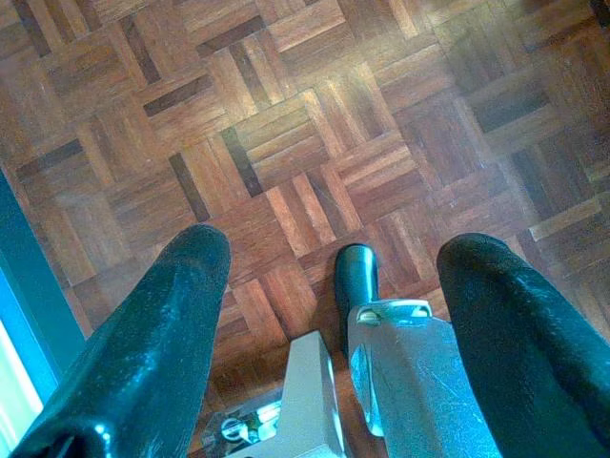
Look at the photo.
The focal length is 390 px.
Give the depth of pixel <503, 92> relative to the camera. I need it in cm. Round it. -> 66
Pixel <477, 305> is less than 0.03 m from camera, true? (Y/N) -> N
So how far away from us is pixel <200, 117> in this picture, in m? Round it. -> 0.68
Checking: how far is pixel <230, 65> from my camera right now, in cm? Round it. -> 67
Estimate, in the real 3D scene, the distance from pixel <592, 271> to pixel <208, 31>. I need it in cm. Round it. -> 80
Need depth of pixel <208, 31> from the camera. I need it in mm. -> 672
